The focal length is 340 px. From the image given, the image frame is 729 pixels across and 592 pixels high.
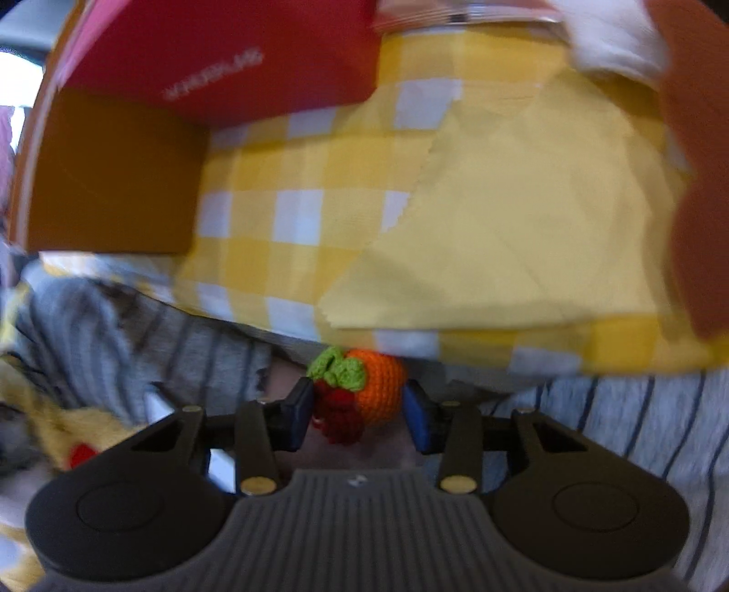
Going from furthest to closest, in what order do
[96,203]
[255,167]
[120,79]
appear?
[255,167], [96,203], [120,79]

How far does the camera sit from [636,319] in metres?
0.116

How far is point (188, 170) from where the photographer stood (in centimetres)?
19.5

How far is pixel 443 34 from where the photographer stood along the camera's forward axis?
0.415 ft

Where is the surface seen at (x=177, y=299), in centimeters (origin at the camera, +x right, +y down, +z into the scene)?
(-15.9, -0.5, 26.4)

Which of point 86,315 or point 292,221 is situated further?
point 86,315

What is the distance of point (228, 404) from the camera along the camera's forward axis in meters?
0.228

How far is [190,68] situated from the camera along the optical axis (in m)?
0.107

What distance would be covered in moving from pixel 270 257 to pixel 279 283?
17mm

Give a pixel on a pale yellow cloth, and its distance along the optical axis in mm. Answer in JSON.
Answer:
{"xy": [524, 237], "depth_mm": 135}

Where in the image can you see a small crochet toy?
(378, 391)

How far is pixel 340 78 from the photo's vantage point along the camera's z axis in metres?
0.131

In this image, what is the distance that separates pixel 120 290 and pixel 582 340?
376mm

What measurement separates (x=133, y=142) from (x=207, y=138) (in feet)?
0.204

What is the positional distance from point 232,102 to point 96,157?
3.20 inches

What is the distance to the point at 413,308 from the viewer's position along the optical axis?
165mm

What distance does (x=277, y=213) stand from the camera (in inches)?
7.62

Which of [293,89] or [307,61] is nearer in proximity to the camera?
[307,61]

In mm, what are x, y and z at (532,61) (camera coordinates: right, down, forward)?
(79, -112, 111)

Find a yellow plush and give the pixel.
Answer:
[68, 432]
